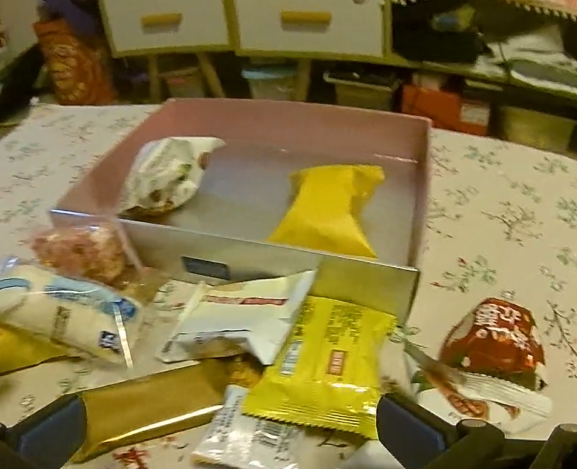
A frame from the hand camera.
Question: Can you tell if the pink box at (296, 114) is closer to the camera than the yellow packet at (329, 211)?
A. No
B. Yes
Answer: A. No

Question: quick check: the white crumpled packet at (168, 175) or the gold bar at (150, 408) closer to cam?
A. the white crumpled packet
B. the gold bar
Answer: B. the gold bar

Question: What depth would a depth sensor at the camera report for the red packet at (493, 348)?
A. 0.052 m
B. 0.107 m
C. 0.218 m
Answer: C. 0.218 m

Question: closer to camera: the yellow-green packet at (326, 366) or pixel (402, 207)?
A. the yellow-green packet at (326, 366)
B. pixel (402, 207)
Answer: A. the yellow-green packet at (326, 366)

